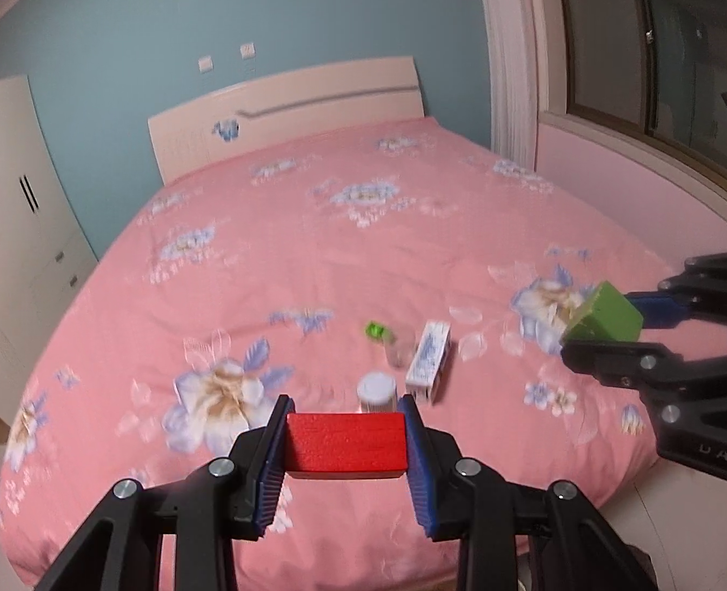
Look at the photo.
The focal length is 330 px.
Operator: How much distance separates the camera from the green cap located at [374, 330], in cm? Tell me briefly.
Robot: Somewhere near 54.4 cm.
Operator: Does the point at [180, 96] or the red block located at [346, 450] sit farther from the camera? Answer in a sentence.
Robot: The point at [180, 96], it's more distant.
Operator: Hey, which is nearer the camera, the pink bed located at [291, 267] or the white-capped jar located at [376, 392]? Tell me briefly.
Robot: Going with the white-capped jar.
Operator: Need depth of the point at [278, 310] from the camera. Measure in cm. Tell me briefly.
Robot: Depth: 62.7 cm.
Operator: If you stretched a string from the point at [107, 322] straight to the white-capped jar located at [376, 392], how long would it be, in cm? Answer in a sentence.
Robot: I get 76.3 cm.
Operator: Give the 3D distance separating the red block located at [346, 450] and the point at [278, 310]. Measure in cm. Tell me briefly.
Robot: ~55.5 cm
